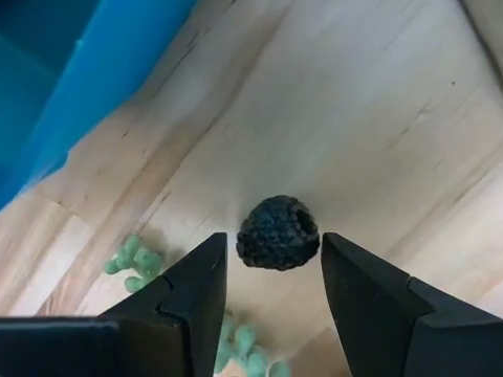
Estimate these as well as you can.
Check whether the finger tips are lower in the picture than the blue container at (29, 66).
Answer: Yes.
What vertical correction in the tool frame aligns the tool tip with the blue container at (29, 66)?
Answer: Up 5.6 cm.
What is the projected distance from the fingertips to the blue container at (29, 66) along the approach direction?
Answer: 0.7 cm.
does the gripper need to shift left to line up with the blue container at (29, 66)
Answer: Yes.
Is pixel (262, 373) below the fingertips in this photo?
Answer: Yes.
